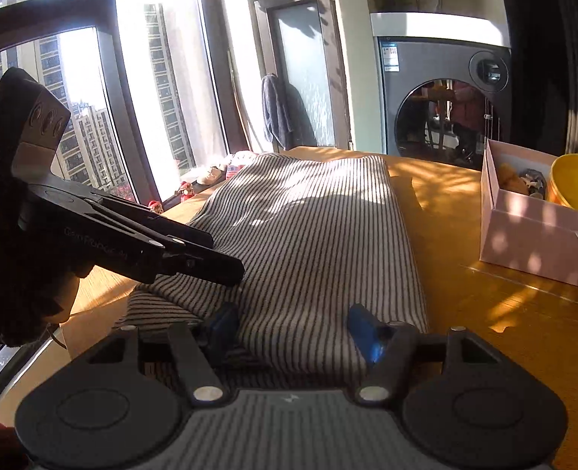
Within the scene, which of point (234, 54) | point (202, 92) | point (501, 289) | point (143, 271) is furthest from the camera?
point (202, 92)

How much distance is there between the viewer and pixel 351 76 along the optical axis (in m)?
1.144

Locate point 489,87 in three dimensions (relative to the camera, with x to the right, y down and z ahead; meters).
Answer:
(0.851, -0.639, 0.852)

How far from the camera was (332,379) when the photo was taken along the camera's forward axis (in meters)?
0.119

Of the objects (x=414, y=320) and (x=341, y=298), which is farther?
(x=341, y=298)

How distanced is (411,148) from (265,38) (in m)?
0.916

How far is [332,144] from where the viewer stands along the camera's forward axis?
1.423m

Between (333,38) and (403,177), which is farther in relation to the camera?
(333,38)

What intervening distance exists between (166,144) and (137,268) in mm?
1382

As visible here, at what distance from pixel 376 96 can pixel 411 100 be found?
174mm

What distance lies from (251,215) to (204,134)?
151.8 centimetres

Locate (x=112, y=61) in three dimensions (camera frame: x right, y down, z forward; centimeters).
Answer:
(-65.0, -64.5, 73.6)

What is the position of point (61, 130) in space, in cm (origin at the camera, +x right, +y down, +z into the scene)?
(-16.8, -7.9, 14.6)

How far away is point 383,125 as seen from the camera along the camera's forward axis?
1190 mm

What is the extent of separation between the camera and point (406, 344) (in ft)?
0.253

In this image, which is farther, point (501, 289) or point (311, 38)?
point (311, 38)

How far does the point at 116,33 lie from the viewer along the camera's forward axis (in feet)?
2.290

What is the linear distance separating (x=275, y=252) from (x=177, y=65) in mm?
1666

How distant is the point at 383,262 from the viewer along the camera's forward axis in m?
0.183

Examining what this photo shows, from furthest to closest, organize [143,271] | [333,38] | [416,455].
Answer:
[333,38] → [143,271] → [416,455]

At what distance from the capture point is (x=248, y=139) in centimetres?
153.3

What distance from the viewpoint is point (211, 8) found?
1117 millimetres

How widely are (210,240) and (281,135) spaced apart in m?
1.278
